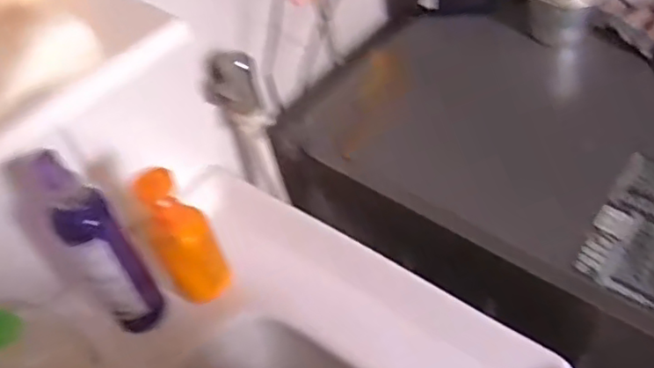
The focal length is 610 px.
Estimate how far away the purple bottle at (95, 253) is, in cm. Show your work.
Endpoints: (37, 151), (150, 330)
True size ≈ 19.0 cm
Size in pixels = √((150 − 37)² + (330 − 151)²) = 212 px
Depth = focal length × true size / size in pixels = 610 × 19.0 / 212 = 54.7 cm
